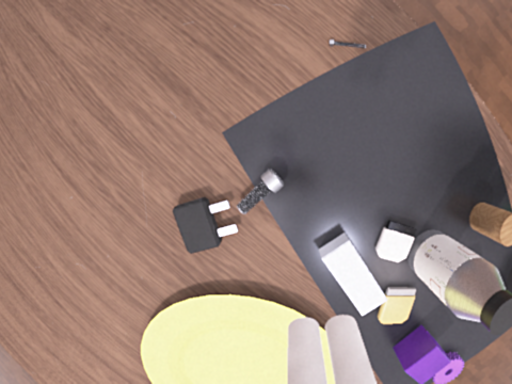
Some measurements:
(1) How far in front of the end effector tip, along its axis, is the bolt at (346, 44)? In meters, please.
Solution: 0.153 meters
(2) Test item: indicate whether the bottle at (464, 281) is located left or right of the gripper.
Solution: Right
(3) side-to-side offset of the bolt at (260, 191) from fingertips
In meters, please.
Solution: Left: 0.036 meters
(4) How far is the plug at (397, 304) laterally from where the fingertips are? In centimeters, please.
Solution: Right: 9.8 centimeters
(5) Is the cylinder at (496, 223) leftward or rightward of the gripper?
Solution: Right
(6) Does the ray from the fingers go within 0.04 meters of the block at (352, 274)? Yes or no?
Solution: No
